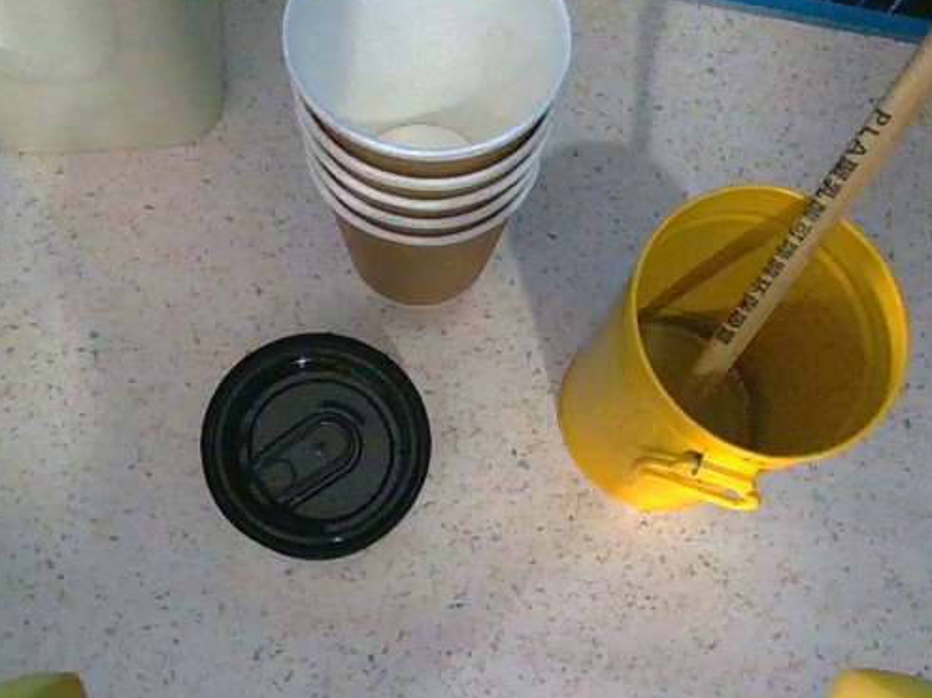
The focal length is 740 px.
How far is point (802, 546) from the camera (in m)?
0.335
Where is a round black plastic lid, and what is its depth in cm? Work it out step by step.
Location: (317, 446)
Edges: (215, 394), (416, 495)
Span in the image = sqrt((416 - 215)**2 + (495 - 394)**2) = 225 px
Actual span ~ 8.8 cm
Depth = focal length * actual span / span in the image = 740 * 8.8 / 225 = 28.9 cm
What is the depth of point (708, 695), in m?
0.316
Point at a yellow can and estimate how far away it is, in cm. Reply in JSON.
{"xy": [821, 370], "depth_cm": 28.2}
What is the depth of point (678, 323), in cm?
34.8
